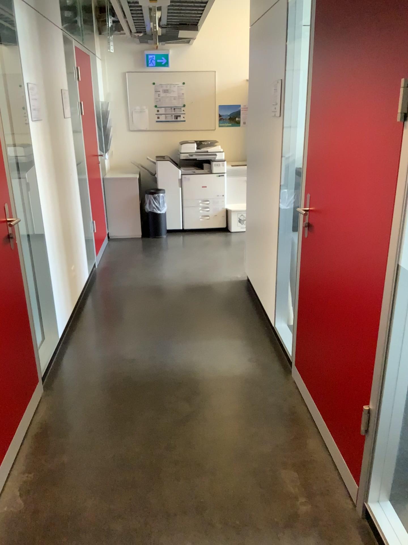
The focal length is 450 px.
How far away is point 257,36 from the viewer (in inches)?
118

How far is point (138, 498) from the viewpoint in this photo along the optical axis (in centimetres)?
192

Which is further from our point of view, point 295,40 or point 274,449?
point 295,40

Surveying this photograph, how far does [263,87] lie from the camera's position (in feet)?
9.85

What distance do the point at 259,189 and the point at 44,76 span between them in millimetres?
1628

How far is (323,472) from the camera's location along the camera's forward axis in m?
2.02

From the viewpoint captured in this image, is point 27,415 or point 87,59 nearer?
point 27,415

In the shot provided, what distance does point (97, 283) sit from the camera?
4254 mm

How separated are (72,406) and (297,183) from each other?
181 cm

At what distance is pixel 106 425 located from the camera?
2354 millimetres

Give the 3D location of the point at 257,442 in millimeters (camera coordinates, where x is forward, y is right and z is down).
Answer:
(2217, 264, 860)

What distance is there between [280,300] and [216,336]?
53 cm

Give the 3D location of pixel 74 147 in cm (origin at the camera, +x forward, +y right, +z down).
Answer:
(403, -114, -106)

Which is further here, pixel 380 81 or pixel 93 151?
pixel 93 151

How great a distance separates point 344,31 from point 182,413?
6.37 feet

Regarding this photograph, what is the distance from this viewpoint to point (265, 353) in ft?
9.98

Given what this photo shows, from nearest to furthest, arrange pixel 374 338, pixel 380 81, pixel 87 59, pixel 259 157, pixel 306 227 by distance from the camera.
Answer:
pixel 380 81
pixel 374 338
pixel 306 227
pixel 259 157
pixel 87 59

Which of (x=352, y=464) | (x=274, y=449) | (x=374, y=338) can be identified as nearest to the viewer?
(x=374, y=338)

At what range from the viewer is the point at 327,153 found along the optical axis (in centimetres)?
202

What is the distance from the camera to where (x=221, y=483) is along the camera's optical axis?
6.50 feet

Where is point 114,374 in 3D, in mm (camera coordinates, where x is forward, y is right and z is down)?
(2811, -547, 669)

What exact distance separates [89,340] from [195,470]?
1464 mm

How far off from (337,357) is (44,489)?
4.60 feet
